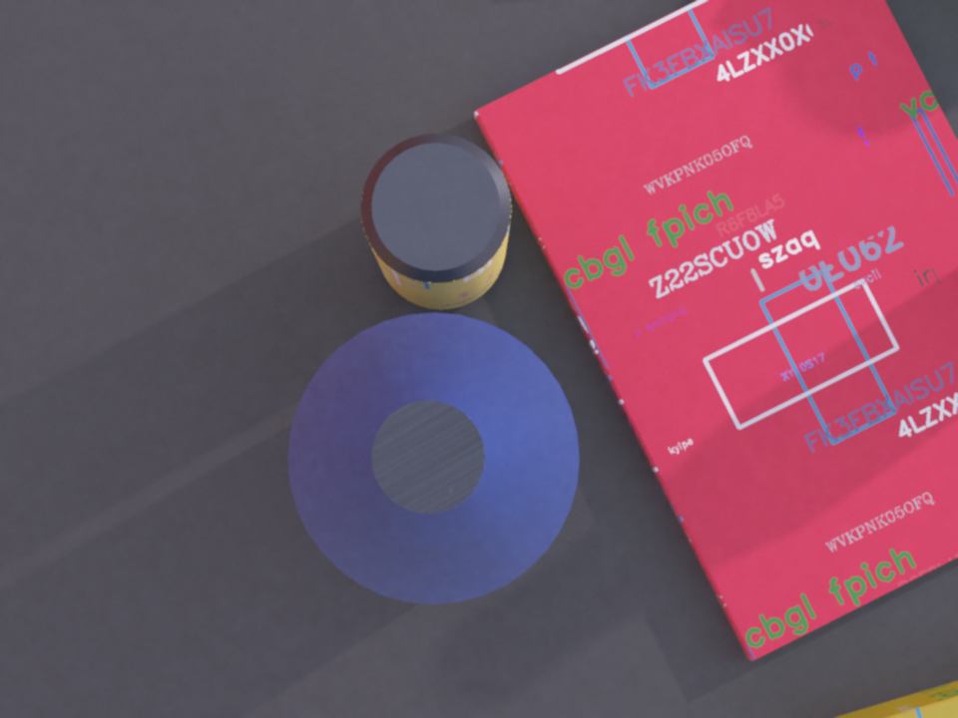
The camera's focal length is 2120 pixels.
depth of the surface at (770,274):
0.863 m.
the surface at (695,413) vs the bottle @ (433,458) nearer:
The bottle @ (433,458).
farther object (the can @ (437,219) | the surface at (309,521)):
The can @ (437,219).
